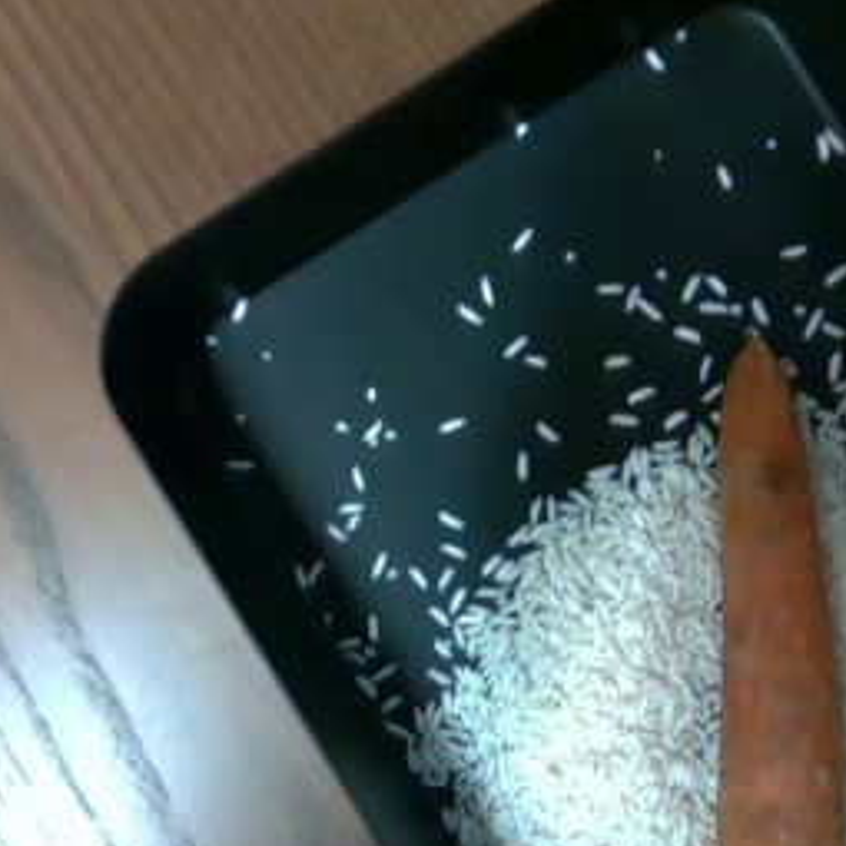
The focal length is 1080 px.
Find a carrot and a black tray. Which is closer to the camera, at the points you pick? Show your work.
Carrot: at (784, 738), depth ≈ 23.2 cm
Black tray: at (356, 316), depth ≈ 26.1 cm
Compare the depths: 23.2 < 26.1
Closer to the camera: carrot
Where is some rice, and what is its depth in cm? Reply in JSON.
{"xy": [572, 734], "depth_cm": 25.9}
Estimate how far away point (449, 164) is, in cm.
25.4
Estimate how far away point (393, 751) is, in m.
0.264
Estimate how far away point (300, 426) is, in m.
0.264
